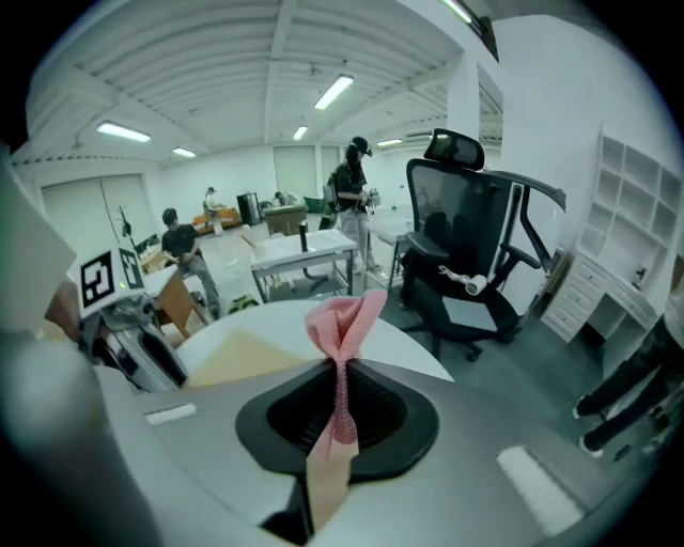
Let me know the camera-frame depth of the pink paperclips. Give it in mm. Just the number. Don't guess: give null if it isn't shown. null
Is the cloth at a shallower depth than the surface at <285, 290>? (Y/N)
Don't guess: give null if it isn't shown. Y
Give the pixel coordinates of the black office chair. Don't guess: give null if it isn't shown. <470, 247>
